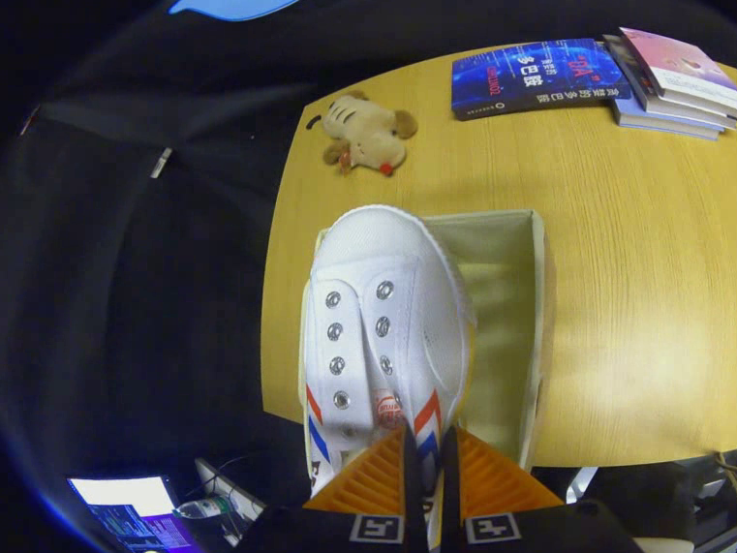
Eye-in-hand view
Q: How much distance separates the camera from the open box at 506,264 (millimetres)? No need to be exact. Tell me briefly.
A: I'd say 342mm.
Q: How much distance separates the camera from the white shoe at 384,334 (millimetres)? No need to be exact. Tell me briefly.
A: I'd say 132mm.
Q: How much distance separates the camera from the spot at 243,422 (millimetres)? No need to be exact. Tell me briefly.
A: I'd say 872mm.
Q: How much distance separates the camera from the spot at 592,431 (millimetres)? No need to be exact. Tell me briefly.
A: I'd say 250mm.
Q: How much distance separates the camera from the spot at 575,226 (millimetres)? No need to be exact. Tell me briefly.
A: I'd say 316mm.
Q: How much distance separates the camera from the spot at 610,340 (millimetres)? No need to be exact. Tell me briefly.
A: I'd say 266mm.
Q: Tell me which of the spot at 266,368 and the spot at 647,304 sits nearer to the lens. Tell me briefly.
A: The closer one is the spot at 647,304.
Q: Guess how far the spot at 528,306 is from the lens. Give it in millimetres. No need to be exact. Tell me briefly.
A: Looks like 323mm.
